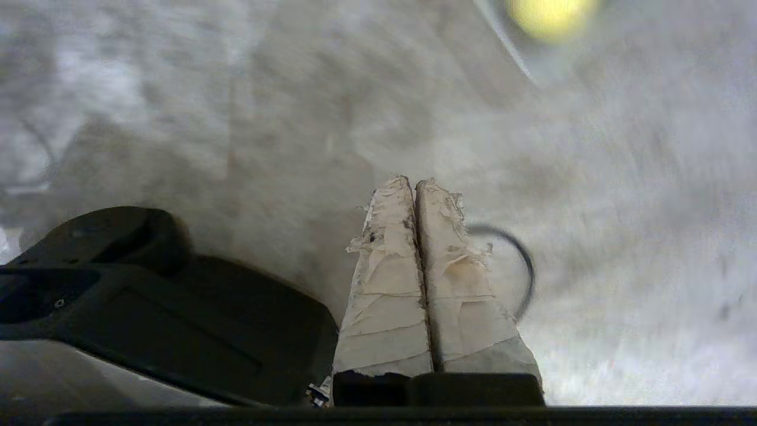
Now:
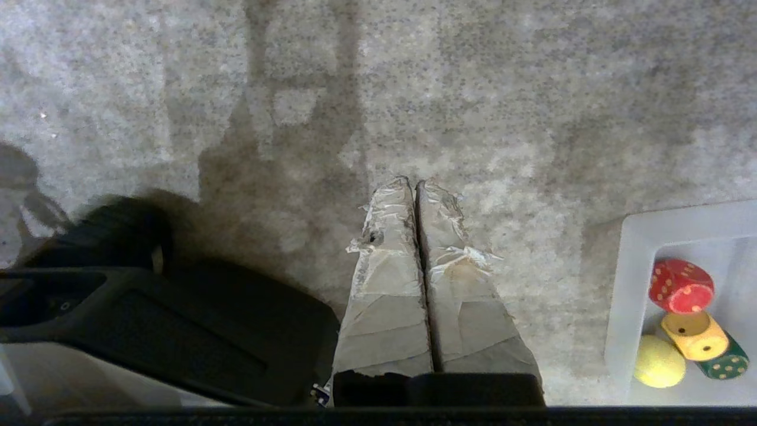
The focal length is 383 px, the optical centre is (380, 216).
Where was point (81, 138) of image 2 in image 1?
out of view
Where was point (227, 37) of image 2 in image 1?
out of view
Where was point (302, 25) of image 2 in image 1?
out of view
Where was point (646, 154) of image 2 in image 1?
out of view
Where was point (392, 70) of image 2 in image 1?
out of view
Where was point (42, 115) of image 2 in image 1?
out of view
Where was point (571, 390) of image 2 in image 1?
[564, 254]
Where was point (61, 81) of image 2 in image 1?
out of view
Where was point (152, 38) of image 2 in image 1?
out of view
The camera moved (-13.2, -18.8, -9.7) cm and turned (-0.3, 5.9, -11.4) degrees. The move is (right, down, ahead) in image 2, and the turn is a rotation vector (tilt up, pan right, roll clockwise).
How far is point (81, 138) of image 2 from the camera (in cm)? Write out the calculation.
Match in image 1: out of view, so can't triangulate
Depth ≈ 43.2 cm
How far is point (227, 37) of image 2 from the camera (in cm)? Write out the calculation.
Match in image 1: out of view, so can't triangulate
Depth ≈ 37.4 cm
